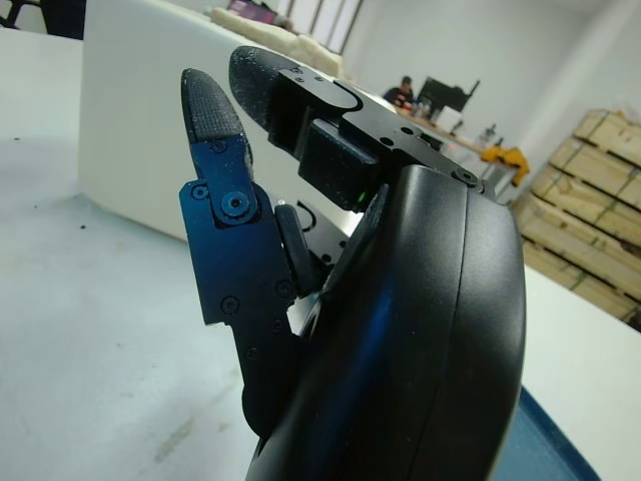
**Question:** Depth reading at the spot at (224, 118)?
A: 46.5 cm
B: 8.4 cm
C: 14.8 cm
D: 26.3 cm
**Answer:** B

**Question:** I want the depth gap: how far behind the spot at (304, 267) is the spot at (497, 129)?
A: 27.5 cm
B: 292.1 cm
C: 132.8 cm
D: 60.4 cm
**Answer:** B

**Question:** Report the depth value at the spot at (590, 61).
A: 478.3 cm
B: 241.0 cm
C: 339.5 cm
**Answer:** B

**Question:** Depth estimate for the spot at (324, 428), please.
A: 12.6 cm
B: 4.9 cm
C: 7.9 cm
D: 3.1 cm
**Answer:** B

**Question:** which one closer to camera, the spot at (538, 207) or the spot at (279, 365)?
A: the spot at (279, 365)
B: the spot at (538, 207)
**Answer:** A

